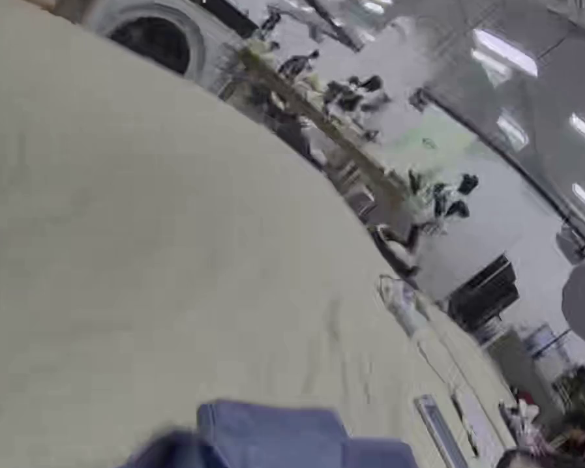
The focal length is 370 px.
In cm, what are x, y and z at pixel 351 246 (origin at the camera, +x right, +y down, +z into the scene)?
(14.7, 2.9, 91.9)

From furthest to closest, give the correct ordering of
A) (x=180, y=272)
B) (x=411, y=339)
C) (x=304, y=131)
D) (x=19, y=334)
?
(x=304, y=131)
(x=411, y=339)
(x=180, y=272)
(x=19, y=334)

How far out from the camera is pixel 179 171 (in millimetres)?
483

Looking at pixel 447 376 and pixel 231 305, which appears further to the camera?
pixel 447 376

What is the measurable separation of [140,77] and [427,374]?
827mm

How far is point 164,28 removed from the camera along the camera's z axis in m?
1.274

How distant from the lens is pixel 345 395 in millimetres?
381

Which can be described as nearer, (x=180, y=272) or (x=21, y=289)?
(x=21, y=289)

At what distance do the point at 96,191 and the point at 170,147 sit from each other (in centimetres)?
22.6

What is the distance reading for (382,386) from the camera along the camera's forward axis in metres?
0.469

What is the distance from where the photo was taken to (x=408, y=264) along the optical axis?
427.4 centimetres

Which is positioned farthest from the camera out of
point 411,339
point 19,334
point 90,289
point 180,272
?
point 411,339

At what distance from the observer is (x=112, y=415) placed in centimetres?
17.2

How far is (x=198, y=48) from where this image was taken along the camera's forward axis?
1380 millimetres

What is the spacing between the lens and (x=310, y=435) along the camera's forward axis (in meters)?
0.273

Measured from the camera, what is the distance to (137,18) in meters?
1.197

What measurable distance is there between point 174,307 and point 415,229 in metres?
4.516

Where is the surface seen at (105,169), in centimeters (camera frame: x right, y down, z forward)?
(-18.7, -7.4, 35.1)

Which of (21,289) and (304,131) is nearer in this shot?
(21,289)

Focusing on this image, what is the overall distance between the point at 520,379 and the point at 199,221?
11.827ft

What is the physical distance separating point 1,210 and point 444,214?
4325 millimetres

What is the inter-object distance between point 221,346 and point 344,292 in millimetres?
359

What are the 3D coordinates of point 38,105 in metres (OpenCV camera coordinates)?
(-0.273, -0.161, 0.341)
